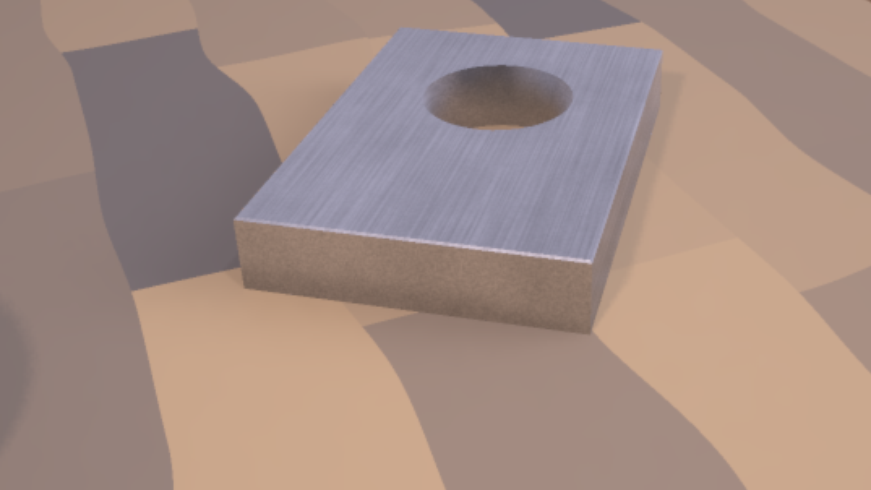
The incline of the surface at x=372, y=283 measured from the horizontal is 90 degrees.
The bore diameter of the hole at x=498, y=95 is 4 centimeters.
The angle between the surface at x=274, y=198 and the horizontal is 0 degrees.
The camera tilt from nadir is 57 degrees.
